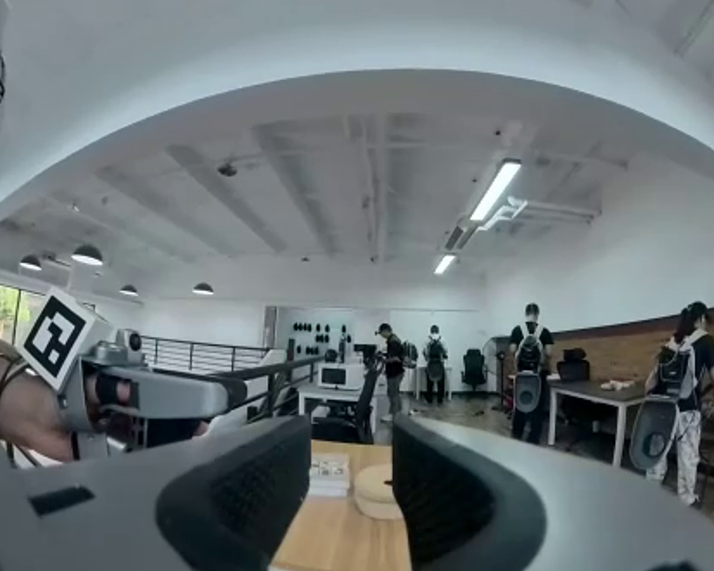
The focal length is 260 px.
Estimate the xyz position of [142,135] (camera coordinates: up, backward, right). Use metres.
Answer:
(0.762, -0.985, -1.071)

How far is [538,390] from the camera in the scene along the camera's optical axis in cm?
266.6

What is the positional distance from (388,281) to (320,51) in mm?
4920

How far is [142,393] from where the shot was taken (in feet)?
0.50

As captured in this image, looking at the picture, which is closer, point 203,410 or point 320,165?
point 203,410

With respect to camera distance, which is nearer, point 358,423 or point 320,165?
point 358,423

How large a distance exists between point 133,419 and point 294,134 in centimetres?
331.4

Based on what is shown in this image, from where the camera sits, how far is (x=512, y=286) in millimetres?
4689

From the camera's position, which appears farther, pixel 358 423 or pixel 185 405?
pixel 358 423

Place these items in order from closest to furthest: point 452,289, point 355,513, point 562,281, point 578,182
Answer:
point 355,513
point 578,182
point 562,281
point 452,289

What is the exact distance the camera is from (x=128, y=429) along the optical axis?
0.16 metres

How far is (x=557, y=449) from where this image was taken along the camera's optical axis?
7.380ft

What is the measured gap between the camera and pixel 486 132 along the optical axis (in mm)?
2415

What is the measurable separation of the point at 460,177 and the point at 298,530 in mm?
3750

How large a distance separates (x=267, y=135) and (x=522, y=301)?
15.975 ft

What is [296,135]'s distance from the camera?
9.318 ft

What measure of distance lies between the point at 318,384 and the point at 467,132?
123.90 inches

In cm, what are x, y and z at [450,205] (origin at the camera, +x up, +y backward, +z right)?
(128.0, -395.1, 148.3)

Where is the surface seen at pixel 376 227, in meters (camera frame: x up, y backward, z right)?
(1.074, -4.773, 0.353)

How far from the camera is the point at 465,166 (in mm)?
3016

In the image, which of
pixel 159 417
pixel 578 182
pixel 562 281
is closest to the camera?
pixel 159 417

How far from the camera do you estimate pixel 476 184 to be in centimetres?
331.5

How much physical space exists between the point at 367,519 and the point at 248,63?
1.68 meters
